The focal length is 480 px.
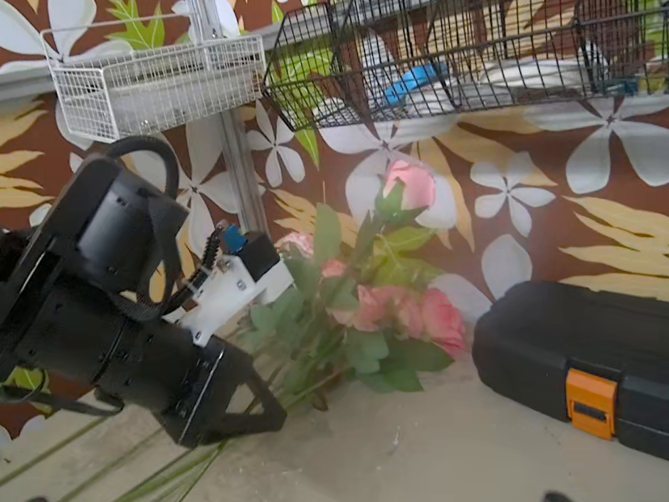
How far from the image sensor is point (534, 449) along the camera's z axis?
44.8 centimetres

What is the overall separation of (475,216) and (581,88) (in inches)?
10.72

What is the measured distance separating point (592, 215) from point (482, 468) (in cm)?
28.4

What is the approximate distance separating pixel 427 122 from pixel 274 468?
42.9 cm

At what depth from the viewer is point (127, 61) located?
71.2 cm

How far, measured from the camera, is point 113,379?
11.30 inches

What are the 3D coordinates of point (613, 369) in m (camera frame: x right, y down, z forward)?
(0.230, 0.092, 0.424)

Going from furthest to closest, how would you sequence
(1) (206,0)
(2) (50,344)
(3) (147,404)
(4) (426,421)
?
(1) (206,0), (4) (426,421), (3) (147,404), (2) (50,344)

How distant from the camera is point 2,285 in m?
0.242

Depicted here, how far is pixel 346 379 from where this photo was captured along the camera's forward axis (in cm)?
58.7

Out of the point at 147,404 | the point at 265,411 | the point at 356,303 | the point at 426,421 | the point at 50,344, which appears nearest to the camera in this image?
the point at 50,344

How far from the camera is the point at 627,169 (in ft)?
1.682

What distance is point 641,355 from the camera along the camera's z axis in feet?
1.412

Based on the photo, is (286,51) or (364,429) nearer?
(364,429)

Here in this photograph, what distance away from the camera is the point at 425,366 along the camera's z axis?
57.9 cm

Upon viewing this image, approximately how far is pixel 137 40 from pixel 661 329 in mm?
758

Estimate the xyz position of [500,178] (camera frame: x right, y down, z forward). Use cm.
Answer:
(19.7, -8.2, 60.0)

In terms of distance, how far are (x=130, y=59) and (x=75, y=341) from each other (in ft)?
1.856

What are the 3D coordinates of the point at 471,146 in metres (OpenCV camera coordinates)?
(0.165, -0.120, 0.608)

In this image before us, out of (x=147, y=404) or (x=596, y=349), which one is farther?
(x=596, y=349)

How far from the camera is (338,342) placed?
1.898 ft

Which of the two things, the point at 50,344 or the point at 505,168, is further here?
the point at 505,168

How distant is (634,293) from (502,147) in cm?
20.4
